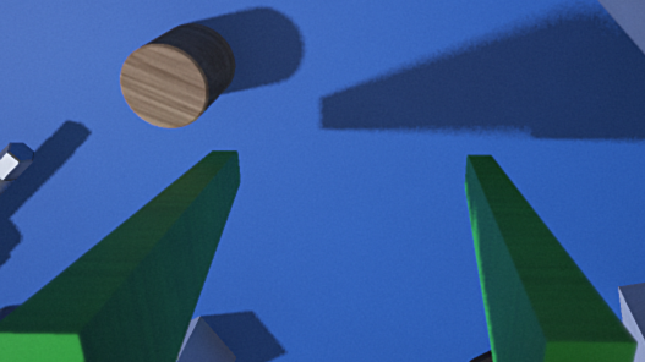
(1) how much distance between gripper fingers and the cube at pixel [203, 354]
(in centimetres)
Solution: 10.7 cm
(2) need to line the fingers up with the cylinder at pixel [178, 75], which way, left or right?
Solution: Left
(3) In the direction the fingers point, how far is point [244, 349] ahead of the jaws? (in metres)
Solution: 0.026 m
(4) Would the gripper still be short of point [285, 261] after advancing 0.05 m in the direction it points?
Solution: No
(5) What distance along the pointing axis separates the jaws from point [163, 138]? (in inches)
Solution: 1.1 in
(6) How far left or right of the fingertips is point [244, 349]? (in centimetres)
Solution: Left 4.7 cm
